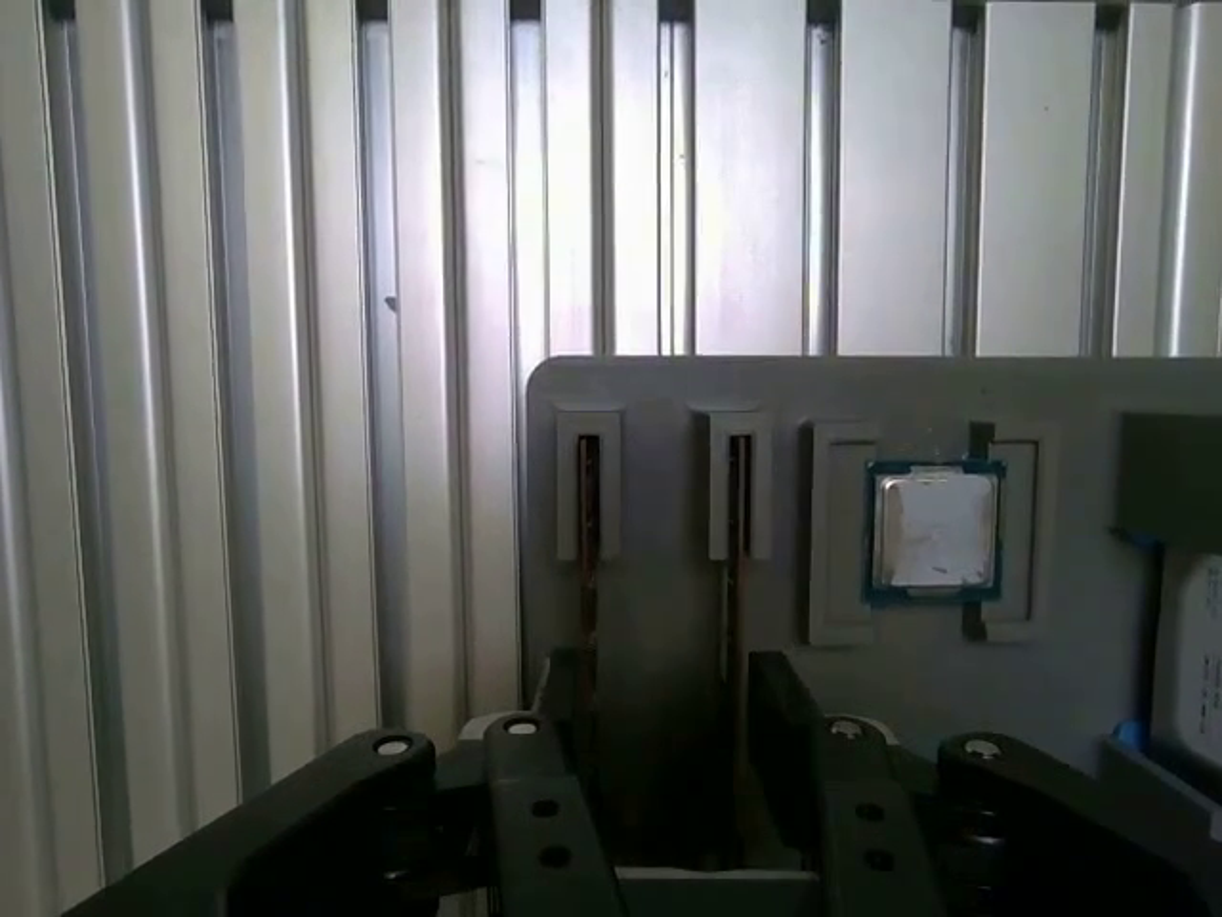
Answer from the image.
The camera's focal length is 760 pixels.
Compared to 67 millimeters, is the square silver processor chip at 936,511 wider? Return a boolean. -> False
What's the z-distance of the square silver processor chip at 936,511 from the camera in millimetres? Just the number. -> 190
